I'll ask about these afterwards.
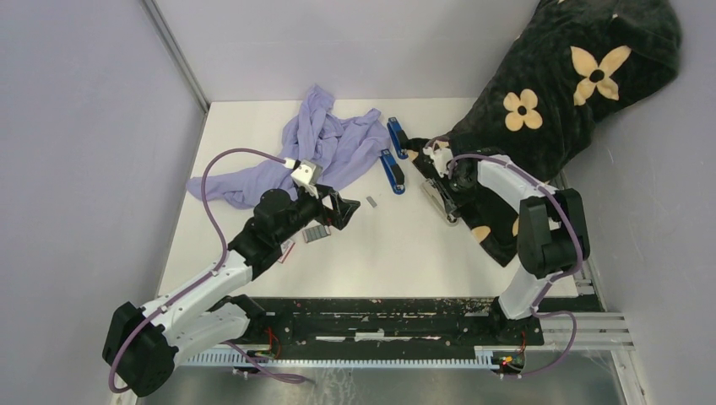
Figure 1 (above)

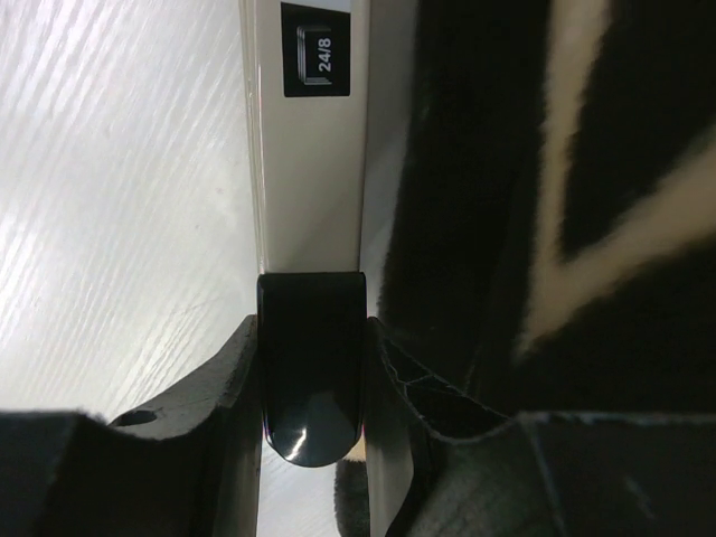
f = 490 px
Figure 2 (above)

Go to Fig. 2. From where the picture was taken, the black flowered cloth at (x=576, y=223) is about 3.0 inches away.
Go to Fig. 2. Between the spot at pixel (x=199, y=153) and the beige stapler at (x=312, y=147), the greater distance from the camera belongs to the spot at pixel (x=199, y=153).
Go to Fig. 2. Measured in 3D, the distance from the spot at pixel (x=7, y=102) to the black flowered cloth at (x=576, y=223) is 6.7 inches.
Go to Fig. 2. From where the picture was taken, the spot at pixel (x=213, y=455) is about 2.4 inches away.
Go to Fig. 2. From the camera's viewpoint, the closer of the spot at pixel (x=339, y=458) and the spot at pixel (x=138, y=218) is the spot at pixel (x=339, y=458).
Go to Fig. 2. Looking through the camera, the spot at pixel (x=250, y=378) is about 3.8 inches away.
